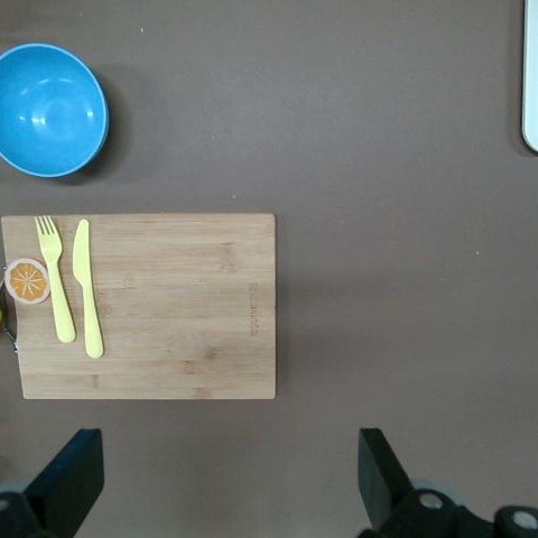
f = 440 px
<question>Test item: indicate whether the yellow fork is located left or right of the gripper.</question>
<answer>Left</answer>
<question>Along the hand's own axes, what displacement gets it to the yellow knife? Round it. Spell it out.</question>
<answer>Twenty centimetres left / one centimetre up / thirty-seven centimetres forward</answer>
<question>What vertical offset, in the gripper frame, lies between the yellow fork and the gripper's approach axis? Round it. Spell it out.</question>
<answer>Three centimetres up</answer>
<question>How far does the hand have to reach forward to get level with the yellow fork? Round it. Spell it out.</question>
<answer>Thirty-six centimetres</answer>
